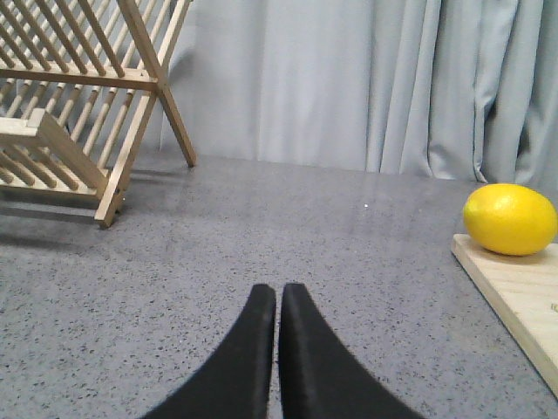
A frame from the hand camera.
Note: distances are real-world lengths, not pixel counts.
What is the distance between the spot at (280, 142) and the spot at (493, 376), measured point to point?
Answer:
563 mm
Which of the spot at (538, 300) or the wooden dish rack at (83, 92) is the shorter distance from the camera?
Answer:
The spot at (538, 300)
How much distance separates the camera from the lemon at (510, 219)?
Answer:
368 mm
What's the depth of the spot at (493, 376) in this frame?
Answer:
267 mm
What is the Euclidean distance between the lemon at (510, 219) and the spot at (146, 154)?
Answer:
578 mm
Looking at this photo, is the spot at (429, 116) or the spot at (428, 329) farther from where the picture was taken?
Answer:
The spot at (429, 116)
